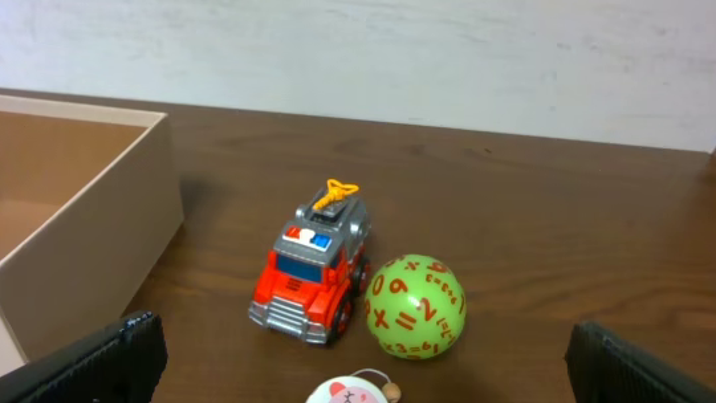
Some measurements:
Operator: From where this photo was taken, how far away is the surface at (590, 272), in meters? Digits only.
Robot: 0.371
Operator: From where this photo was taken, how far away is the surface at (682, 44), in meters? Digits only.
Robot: 0.532
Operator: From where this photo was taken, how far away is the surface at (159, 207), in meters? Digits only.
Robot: 0.333
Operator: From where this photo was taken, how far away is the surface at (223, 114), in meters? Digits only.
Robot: 0.582
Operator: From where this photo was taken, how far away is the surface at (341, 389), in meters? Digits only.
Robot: 0.252
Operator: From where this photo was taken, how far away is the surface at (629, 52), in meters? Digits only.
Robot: 0.539
